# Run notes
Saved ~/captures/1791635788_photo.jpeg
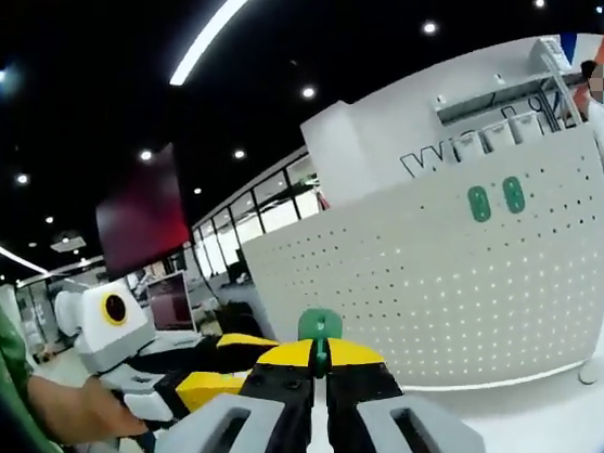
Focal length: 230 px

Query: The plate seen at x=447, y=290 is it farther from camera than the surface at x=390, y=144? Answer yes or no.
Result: no
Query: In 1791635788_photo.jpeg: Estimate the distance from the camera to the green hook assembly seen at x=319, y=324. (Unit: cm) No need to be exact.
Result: 12 cm
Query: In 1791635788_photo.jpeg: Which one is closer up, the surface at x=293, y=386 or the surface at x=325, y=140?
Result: the surface at x=293, y=386
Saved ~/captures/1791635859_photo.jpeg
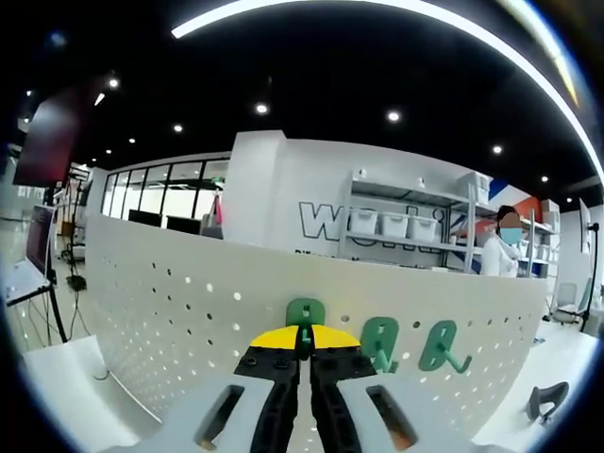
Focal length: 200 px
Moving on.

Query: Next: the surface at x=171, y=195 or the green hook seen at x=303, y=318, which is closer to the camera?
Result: the green hook seen at x=303, y=318
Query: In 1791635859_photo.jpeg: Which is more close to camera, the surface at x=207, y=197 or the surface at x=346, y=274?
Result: the surface at x=346, y=274
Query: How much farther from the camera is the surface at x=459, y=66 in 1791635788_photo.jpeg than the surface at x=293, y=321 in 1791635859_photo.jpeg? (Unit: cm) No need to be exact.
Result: 161 cm
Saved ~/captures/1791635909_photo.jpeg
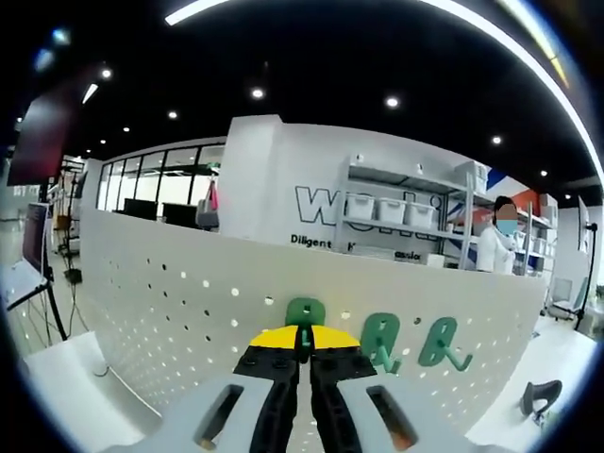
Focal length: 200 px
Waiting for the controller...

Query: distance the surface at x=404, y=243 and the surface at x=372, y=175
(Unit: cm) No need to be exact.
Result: 97 cm
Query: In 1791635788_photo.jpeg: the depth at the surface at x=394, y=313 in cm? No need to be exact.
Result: 32 cm
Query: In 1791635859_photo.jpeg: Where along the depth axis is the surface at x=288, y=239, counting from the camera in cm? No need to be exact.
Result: 260 cm
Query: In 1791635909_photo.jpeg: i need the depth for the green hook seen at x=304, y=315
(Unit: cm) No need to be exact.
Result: 12 cm
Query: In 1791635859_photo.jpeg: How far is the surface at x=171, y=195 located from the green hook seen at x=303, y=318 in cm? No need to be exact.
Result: 458 cm
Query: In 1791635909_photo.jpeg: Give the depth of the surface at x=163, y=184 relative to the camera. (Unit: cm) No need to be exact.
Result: 346 cm
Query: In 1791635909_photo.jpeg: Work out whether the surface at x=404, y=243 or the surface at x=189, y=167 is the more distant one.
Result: the surface at x=189, y=167
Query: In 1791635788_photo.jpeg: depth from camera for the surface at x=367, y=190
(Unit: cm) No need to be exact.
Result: 255 cm
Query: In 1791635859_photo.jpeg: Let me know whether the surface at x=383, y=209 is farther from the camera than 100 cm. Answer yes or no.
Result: yes
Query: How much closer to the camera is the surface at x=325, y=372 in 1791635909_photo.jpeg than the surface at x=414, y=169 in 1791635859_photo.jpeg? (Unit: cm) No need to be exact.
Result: 237 cm
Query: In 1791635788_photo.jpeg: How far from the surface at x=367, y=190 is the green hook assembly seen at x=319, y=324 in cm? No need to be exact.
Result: 258 cm
